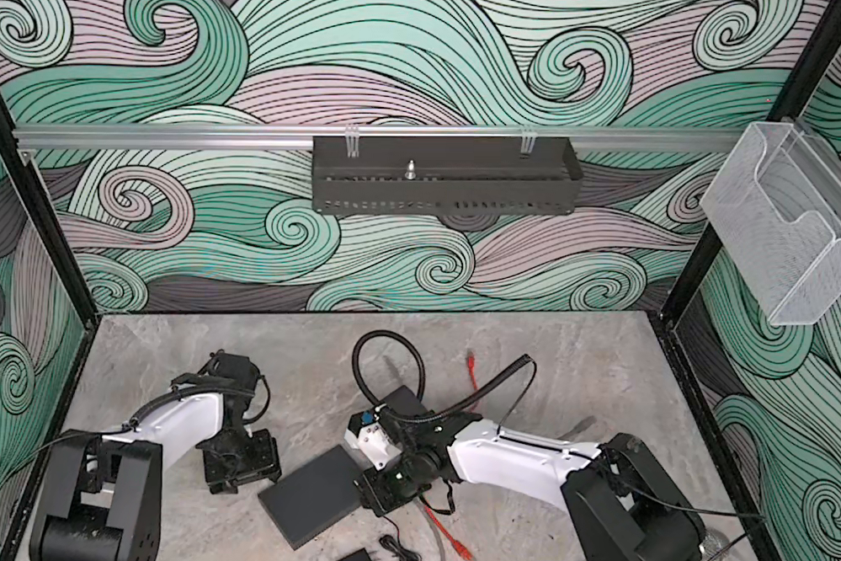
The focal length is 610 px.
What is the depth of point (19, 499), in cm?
102.9
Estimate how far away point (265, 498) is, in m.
0.950
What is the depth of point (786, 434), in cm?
97.3
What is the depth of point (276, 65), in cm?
91.7
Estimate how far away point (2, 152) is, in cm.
98.0
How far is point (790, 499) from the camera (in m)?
0.958
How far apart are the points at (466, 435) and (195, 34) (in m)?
0.688
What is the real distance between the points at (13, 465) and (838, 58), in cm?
140.2
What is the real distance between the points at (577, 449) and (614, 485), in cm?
4.8
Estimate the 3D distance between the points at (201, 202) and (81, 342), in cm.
42.4
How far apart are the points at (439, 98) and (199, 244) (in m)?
0.516
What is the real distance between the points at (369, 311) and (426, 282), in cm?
13.2
